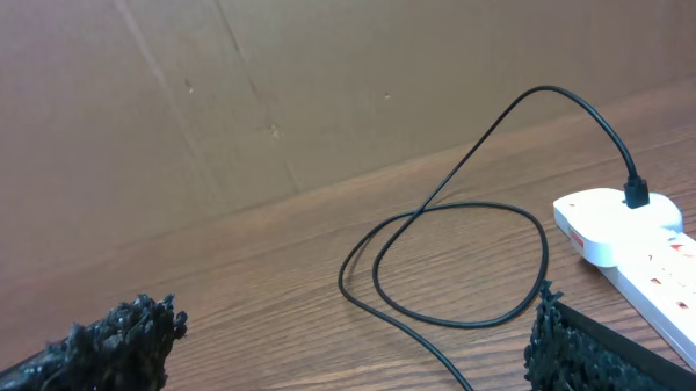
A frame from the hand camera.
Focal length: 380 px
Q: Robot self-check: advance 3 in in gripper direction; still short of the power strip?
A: yep
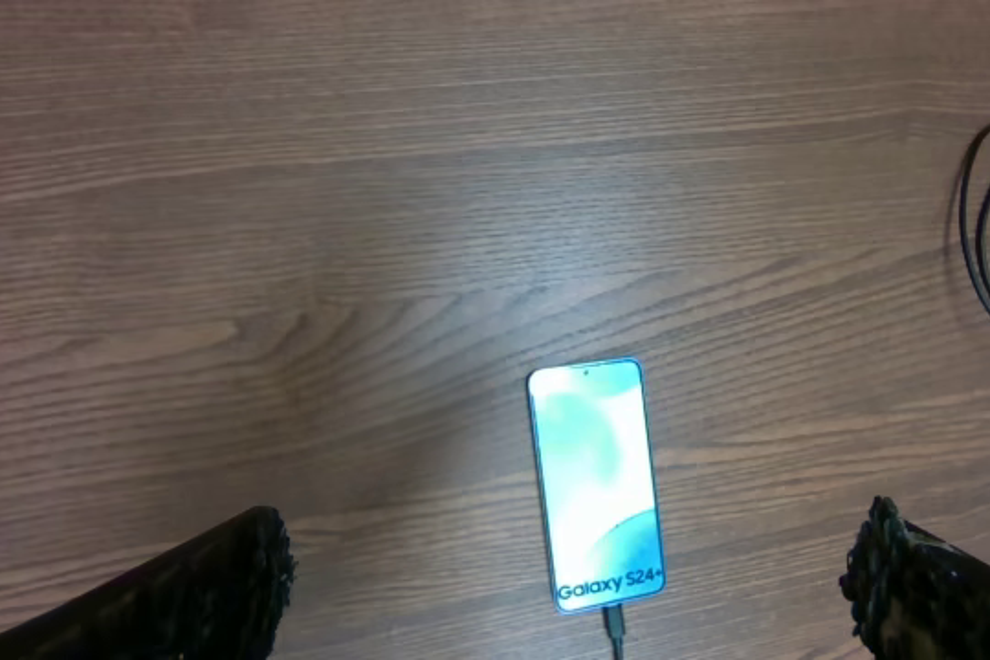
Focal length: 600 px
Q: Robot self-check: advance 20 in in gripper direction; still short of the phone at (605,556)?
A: nope
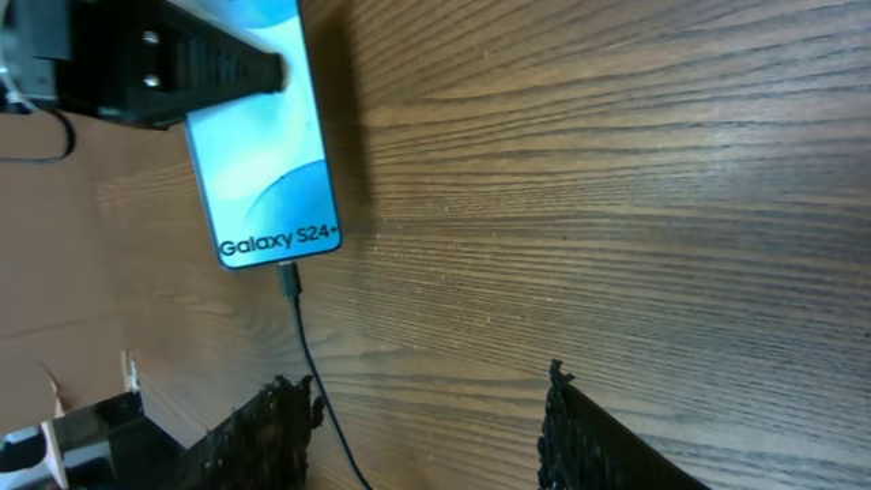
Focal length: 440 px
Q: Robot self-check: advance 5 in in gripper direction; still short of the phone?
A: yep
